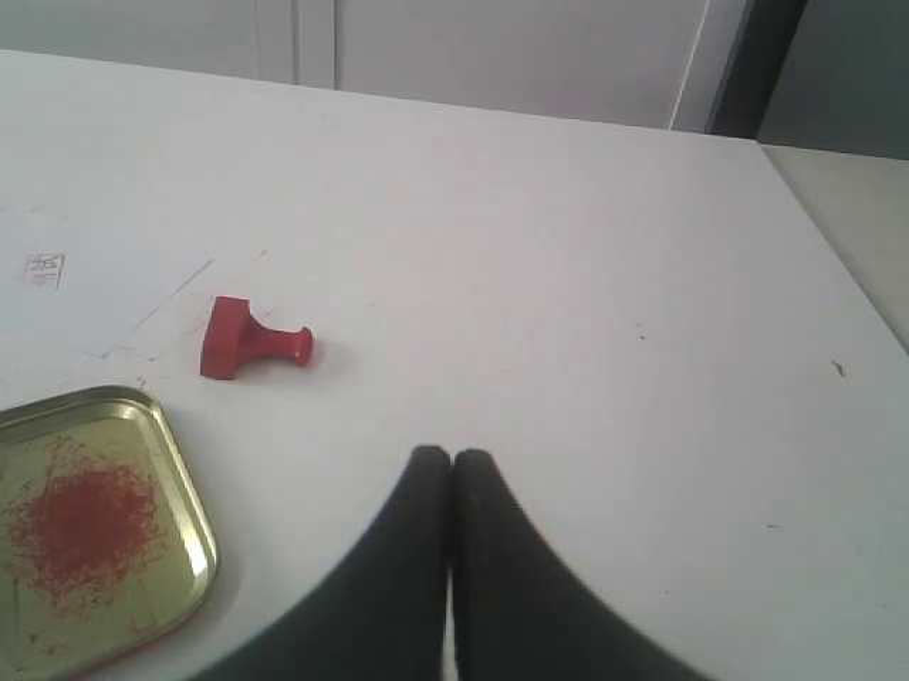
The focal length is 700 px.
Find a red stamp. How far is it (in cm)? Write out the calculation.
Location: (252, 341)
Endpoints: (205, 334), (311, 355)
Size in the image = √((311 − 205)² + (355 − 334)²) = 108 px
Physical size ≈ 5.4 cm
Depth = focal length × physical size / size in the image = 700 × 5.4 / 108 = 35.0 cm
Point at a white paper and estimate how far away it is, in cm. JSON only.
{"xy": [84, 277], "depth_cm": 41.8}
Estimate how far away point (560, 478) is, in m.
0.329
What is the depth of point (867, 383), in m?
0.406
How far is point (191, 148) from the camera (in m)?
0.566
